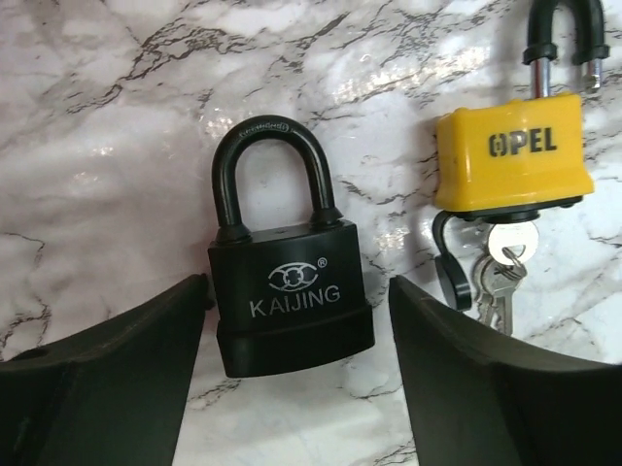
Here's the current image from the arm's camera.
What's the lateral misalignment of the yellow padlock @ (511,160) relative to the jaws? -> right by 2.8 inches
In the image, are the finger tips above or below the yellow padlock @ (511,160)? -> below
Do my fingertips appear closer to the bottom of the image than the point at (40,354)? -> no
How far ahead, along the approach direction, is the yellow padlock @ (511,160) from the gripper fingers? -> 0.7 inches
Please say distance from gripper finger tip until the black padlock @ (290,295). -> 0.9 inches
